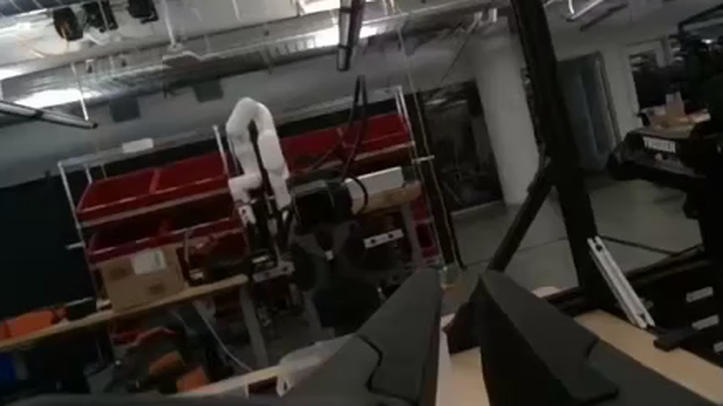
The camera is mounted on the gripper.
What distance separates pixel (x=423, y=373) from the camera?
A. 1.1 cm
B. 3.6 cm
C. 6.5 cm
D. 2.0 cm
C. 6.5 cm

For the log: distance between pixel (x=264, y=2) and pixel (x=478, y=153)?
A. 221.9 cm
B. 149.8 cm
A. 221.9 cm

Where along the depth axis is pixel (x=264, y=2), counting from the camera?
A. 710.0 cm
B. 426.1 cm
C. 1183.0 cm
B. 426.1 cm

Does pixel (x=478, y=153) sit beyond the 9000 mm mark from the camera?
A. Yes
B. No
B. No

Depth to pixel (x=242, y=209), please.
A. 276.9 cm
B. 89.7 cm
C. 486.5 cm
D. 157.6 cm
A. 276.9 cm

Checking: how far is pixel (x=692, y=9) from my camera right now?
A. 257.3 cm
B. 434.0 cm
B. 434.0 cm

